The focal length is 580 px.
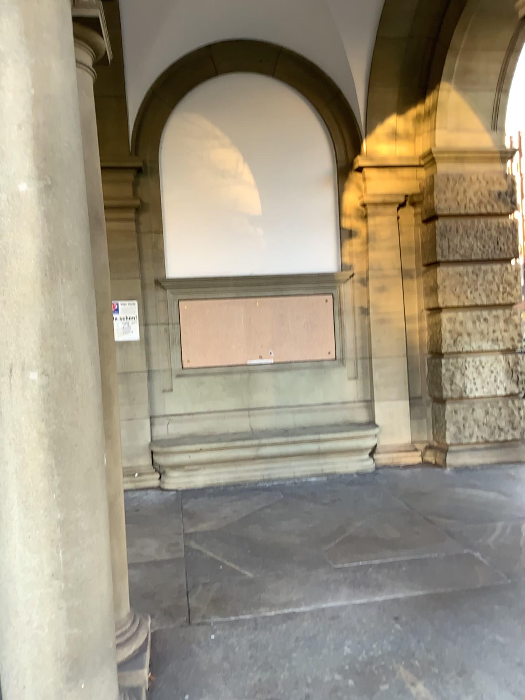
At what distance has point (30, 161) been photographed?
1980mm

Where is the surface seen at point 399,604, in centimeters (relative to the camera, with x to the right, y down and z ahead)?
(77, 147, 325)

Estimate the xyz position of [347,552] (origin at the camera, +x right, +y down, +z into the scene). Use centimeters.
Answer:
(59, 144, 398)

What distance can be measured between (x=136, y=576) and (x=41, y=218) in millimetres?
2630

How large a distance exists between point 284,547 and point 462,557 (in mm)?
1203

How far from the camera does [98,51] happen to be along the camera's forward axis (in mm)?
2863

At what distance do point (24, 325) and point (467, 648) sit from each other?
250cm

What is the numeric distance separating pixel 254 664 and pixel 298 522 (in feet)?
6.20

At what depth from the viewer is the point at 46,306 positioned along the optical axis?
1955 mm

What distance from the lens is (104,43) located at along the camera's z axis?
9.34 feet

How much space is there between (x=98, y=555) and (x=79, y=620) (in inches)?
8.8

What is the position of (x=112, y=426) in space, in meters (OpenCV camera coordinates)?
(-0.71, 0.40, 2.74)

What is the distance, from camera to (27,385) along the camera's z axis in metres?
1.98

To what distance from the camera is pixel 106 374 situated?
2689 mm

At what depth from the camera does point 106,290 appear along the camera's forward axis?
281 cm

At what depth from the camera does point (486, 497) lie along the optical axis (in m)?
4.96

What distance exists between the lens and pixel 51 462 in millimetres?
1979

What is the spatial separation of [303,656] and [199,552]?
1.46m
